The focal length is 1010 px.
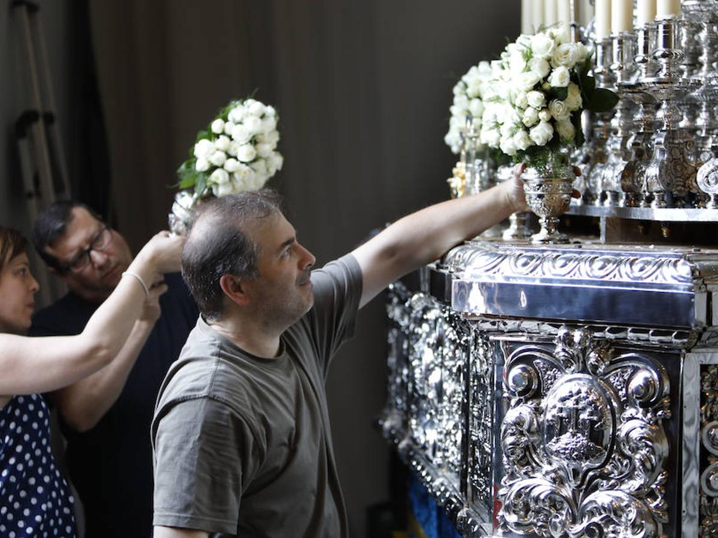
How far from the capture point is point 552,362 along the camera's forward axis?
7.11ft

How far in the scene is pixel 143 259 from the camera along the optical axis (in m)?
2.64

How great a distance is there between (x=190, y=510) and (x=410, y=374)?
4.82 ft

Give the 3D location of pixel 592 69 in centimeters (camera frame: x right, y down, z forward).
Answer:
(63, -54, 272)

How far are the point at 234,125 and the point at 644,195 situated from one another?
1223mm

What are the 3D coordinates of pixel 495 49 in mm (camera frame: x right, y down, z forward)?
(518, -835, 3855)

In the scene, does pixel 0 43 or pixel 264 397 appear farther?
pixel 0 43

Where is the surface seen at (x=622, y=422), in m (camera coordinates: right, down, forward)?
(0.54, 0.32, 2.07)

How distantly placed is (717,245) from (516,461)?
0.73 metres

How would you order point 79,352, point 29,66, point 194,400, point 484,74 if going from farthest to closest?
point 29,66, point 484,74, point 79,352, point 194,400

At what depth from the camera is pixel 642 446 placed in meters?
2.03

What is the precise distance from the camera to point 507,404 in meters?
2.24

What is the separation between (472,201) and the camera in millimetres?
2567

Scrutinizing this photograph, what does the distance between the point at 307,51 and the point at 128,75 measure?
0.67m

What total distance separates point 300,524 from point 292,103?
6.92ft

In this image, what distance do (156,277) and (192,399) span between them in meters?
0.84

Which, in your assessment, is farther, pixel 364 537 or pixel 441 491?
pixel 364 537

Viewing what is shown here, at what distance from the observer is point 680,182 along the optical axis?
2.39 meters

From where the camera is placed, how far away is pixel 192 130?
3.83 metres

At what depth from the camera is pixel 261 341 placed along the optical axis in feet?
7.12

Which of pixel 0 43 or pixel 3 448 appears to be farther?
pixel 0 43

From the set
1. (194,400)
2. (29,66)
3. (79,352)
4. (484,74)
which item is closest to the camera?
(194,400)

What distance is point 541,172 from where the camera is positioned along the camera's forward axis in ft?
7.91
